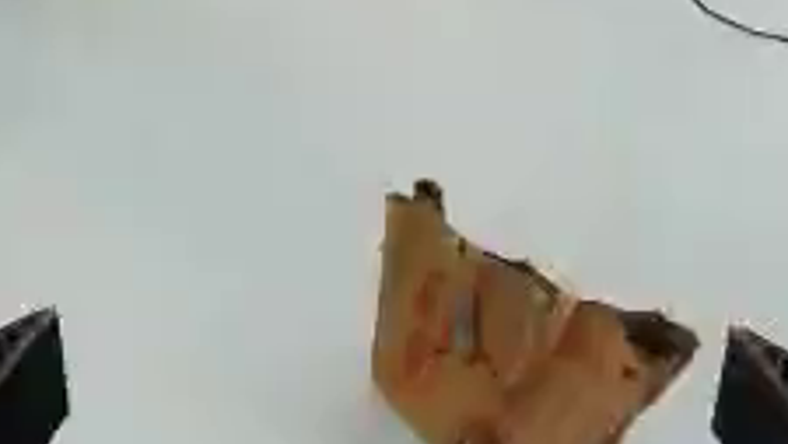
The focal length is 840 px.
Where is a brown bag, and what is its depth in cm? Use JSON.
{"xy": [523, 375], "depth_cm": 91.8}
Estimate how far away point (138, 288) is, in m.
1.25
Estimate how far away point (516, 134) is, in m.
1.55
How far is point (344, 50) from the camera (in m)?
1.75
